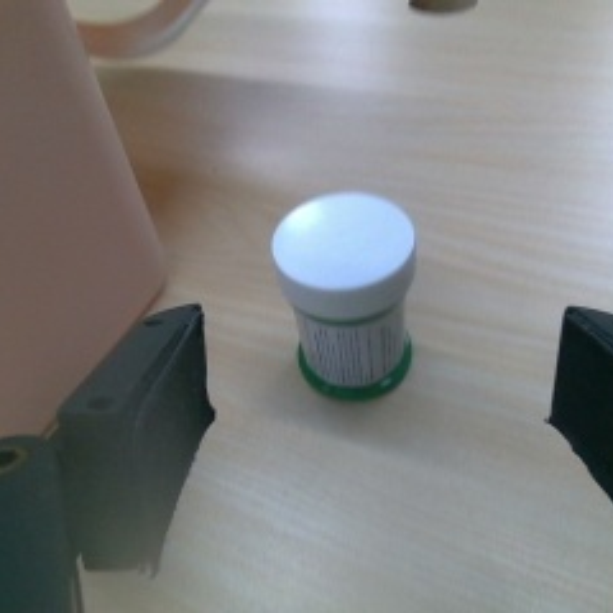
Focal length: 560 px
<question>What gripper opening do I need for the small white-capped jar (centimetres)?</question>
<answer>3.2</answer>
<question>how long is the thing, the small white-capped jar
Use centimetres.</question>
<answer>6.5</answer>
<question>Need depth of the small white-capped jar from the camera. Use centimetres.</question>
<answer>15.6</answer>
